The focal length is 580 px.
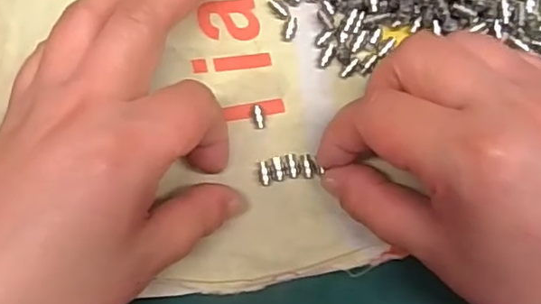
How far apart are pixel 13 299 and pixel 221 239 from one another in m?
0.093

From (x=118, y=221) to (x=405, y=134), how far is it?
9.4 cm

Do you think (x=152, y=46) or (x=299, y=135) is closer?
(x=152, y=46)

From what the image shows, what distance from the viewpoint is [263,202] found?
24.4 centimetres

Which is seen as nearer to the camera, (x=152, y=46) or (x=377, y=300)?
(x=152, y=46)

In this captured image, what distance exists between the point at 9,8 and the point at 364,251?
0.183m

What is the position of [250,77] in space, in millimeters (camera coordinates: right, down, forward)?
(-9, -32, 244)

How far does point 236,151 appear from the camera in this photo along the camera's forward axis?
243 mm

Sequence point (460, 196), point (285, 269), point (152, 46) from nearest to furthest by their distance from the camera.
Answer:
point (460, 196), point (152, 46), point (285, 269)

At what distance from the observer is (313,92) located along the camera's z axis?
0.244 m

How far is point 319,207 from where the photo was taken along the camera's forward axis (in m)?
0.244

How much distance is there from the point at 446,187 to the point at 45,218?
0.120m

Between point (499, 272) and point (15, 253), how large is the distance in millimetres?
143

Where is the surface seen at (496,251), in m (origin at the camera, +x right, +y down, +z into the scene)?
(0.067, 0.029, 0.177)

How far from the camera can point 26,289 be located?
0.168 meters

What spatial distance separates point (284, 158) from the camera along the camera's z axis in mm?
241

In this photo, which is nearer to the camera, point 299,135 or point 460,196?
point 460,196

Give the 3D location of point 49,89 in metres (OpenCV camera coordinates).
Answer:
(-0.074, -0.021, 0.191)

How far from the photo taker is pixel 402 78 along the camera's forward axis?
197 mm

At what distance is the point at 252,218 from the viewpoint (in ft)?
0.799

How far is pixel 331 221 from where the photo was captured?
243mm

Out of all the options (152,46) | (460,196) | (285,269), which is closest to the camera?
(460,196)
